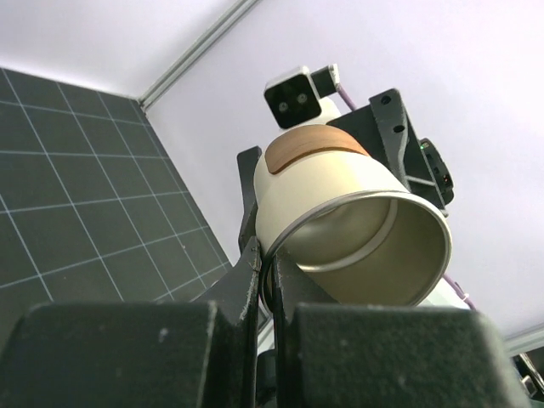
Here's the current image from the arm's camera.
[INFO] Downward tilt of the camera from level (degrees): 21 deg
